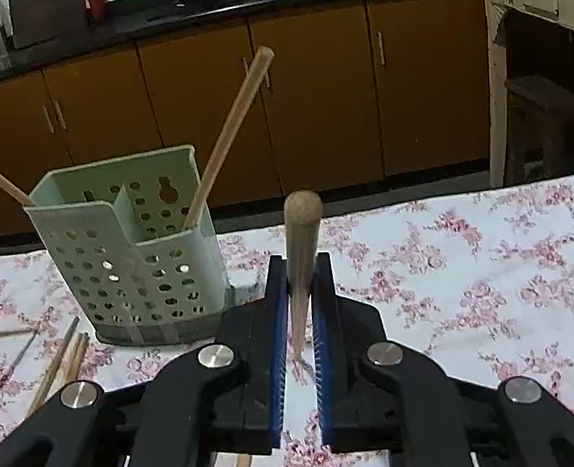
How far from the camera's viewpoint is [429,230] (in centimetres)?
42.7

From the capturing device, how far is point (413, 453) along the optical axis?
61 mm

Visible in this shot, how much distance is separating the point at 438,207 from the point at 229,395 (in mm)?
413

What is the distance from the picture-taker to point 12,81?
1.36 metres

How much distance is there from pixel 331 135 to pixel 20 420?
1371mm

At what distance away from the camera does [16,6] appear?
1643mm

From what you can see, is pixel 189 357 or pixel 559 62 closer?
pixel 189 357

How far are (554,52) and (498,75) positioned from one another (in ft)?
0.87

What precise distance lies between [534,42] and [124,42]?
4.612 feet

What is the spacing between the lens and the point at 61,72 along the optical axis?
1.35 meters

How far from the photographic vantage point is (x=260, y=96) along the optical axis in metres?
1.43

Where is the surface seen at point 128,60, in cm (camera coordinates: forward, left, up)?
(134.1, 53.8, 55.9)

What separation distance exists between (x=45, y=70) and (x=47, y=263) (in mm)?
1192

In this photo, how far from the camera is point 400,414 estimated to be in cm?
7.2

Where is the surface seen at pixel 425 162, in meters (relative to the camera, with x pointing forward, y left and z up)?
(1.594, -0.517, 0.256)

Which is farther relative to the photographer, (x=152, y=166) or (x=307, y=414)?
(x=152, y=166)

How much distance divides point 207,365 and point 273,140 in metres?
1.49

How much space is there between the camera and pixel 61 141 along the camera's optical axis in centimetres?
150.1

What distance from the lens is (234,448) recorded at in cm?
7.5

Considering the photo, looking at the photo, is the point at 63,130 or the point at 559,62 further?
the point at 63,130

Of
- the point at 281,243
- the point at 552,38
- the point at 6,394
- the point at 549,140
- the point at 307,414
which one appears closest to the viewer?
the point at 307,414

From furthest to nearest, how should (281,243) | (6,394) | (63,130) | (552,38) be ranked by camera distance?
(63,130) → (552,38) → (281,243) → (6,394)

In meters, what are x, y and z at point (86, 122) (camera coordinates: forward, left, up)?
(1.463, 0.734, 0.377)
